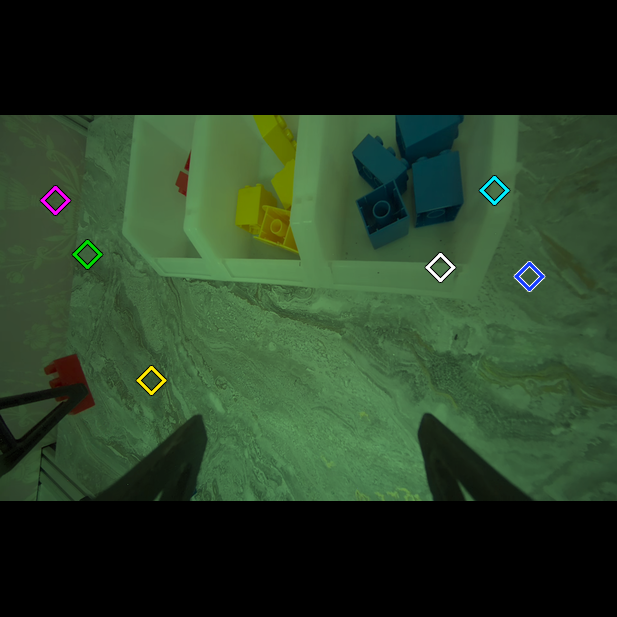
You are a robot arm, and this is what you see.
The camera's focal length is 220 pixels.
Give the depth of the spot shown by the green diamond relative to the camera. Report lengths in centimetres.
45.6cm.
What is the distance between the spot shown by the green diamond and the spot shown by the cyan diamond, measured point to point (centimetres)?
66.3cm.
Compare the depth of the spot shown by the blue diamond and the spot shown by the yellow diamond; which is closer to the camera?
The spot shown by the blue diamond.
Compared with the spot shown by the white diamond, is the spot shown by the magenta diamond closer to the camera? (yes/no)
No.
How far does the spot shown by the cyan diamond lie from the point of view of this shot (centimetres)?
11.4cm.
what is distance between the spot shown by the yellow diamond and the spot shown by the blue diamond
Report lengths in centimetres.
48.1cm.
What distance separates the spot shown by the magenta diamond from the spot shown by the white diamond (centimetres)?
78.5cm.
